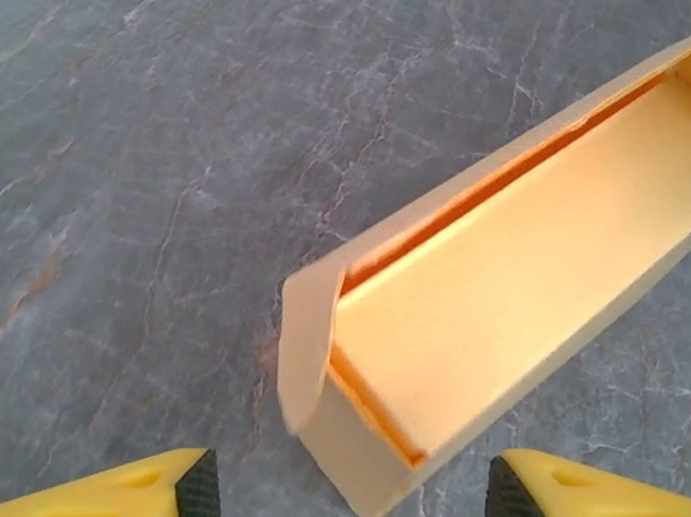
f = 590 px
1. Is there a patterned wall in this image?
no
2. Range to point (x=149, y=221)? Say it as you would aloud.
twenty-six centimetres
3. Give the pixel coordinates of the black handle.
not in view
4. Compute the norm of the vector from point (x=54, y=11) to point (x=358, y=397). Say it as you would aloud.
thirty centimetres
